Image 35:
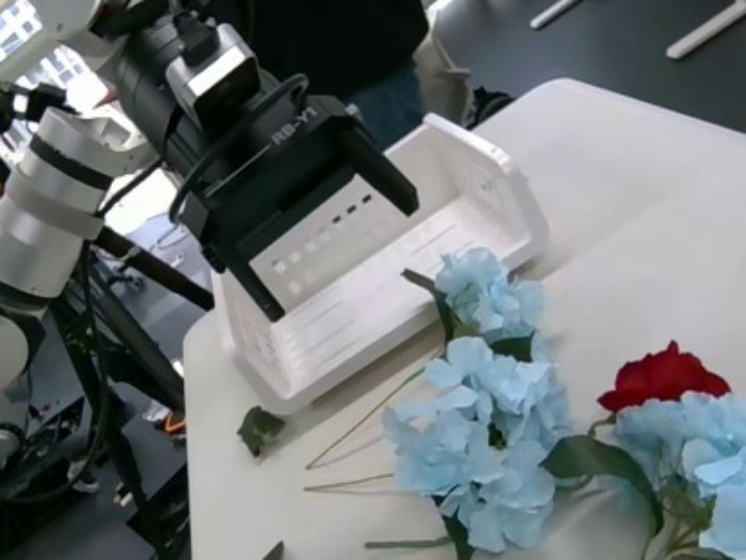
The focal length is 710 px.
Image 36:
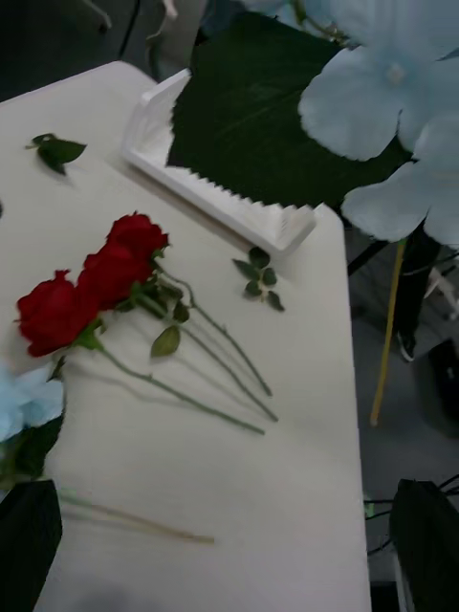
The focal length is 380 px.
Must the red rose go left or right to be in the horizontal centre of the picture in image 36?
right
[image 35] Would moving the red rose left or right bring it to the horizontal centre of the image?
left
